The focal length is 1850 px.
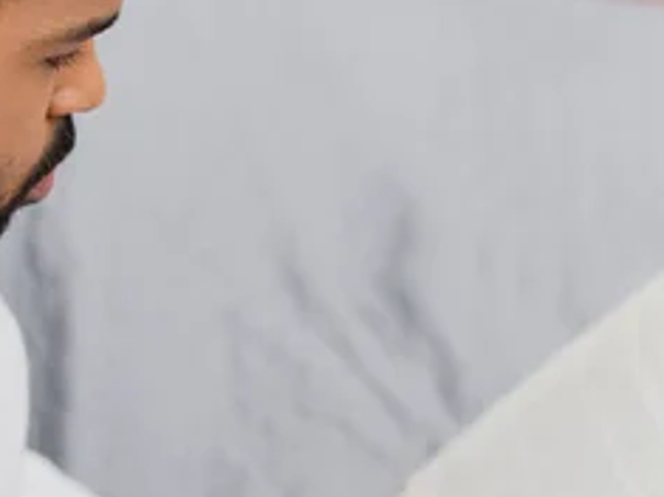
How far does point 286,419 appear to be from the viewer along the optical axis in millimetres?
1306

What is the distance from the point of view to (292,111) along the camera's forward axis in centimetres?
147

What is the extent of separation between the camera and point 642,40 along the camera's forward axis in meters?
1.62

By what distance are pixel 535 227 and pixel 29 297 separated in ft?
1.30

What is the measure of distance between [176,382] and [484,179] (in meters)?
0.32

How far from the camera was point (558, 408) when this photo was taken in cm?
106

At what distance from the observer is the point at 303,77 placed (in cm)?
149

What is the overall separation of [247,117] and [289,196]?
8 cm

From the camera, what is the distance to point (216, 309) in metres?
1.35

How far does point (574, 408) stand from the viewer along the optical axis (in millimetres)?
1052

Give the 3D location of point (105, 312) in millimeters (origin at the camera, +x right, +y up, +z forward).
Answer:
(-161, -45, 1315)

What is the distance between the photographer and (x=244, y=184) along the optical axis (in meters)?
1.42

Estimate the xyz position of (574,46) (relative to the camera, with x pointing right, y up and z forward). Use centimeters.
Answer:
(20, 17, 160)

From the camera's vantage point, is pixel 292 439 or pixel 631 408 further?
pixel 292 439

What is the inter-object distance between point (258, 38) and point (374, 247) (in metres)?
0.21

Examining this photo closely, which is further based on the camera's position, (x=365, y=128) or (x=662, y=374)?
(x=365, y=128)

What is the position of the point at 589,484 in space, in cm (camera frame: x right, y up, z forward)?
(14, -13, 101)

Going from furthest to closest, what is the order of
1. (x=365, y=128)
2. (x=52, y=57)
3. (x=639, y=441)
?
(x=365, y=128), (x=639, y=441), (x=52, y=57)

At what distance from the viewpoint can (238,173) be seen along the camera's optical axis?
4.67 ft

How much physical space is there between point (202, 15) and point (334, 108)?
0.13 m

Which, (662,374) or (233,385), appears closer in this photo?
(662,374)

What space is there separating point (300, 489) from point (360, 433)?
68 mm

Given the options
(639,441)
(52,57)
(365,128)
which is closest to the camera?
(52,57)
